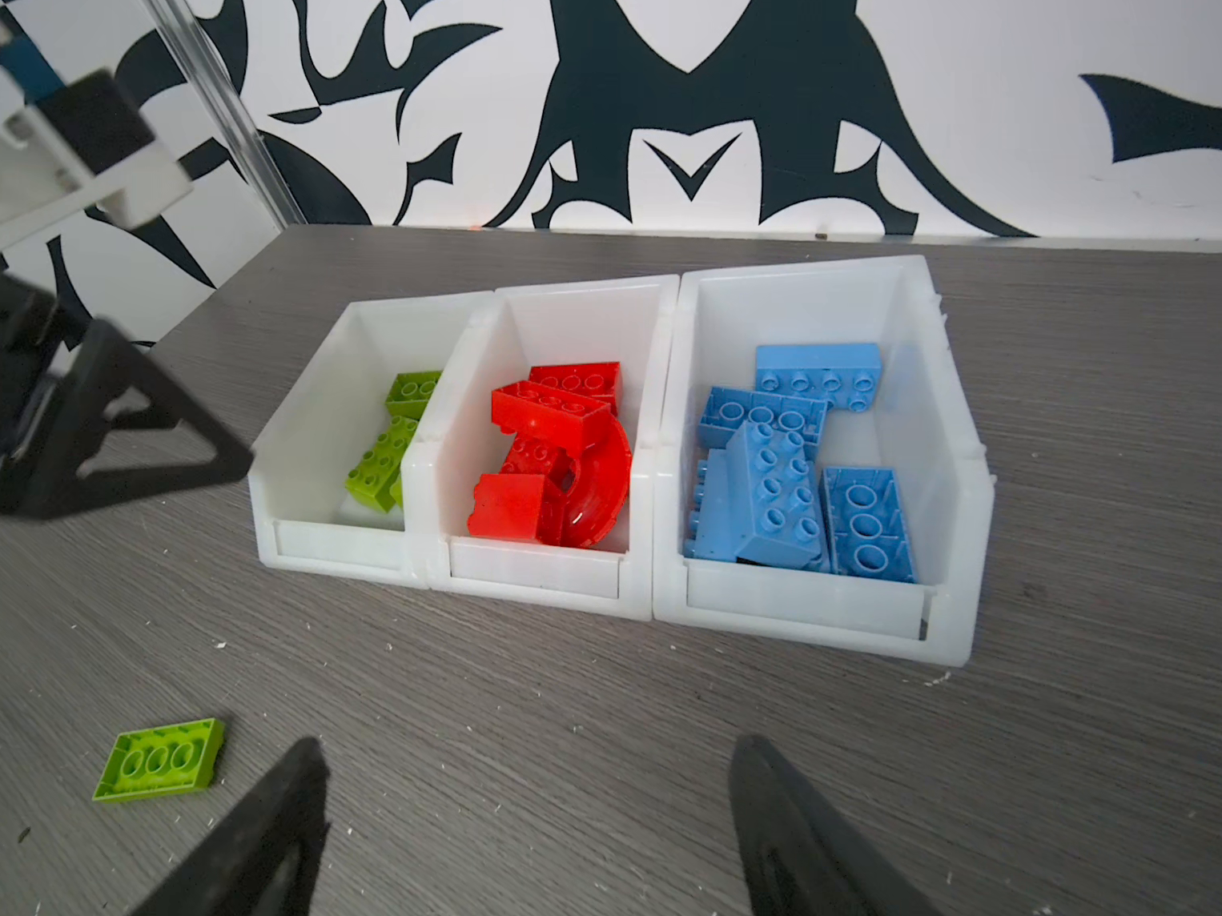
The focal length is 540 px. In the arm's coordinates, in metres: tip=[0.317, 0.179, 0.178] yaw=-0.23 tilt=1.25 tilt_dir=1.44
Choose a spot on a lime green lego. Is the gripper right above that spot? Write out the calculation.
Lime green lego: pixel (162, 758)
Spot straight below the gripper: (651, 895)
Gap right in the image ≈ -0.251 m
Gap up in the image ≈ 0.062 m
Image right, in the arm's axes = (cos(yaw), sin(yaw)) = (cos(-0.23), sin(-0.23)) = (0.974, -0.228)
Image up, in the arm's axes = (-sin(yaw), cos(yaw)) = (0.228, 0.974)
Move = gap right · image right + gap up · image up = -0.251 · (0.974, -0.228) + 0.062 · (0.228, 0.974) = (-0.230, 0.118) m
Target = tip + move = (0.317, 0.179) + (-0.230, 0.118) = (0.087, 0.297) m
Distance to move = √((-0.230)² + 0.118²) = 0.259 m
Lined up (within 0.02 m)? 0.259 ≥ 0.02, so no
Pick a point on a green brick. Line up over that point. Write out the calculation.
Green brick: pixel (414, 384)
Spot straight below the gripper: (651, 895)
Gap right in the image ≈ -0.130 m
Gap up in the image ≈ 0.294 m
Image right, in the arm's axes = (cos(yaw), sin(yaw)) = (cos(-0.23), sin(-0.23)) = (0.974, -0.228)
Image up, in the arm's axes = (-sin(yaw), cos(yaw)) = (0.228, 0.974)
Move = gap right · image right + gap up · image up = -0.130 · (0.974, -0.228) + 0.294 · (0.228, 0.974) = (-0.060, 0.316) m
Target = tip + move = (0.317, 0.179) + (-0.060, 0.316) = (0.257, 0.495) m
Distance to move = √((-0.060)² + 0.316²) = 0.322 m
Lined up before moving (within 0.02 m)? 0.322 ≥ 0.02, so no
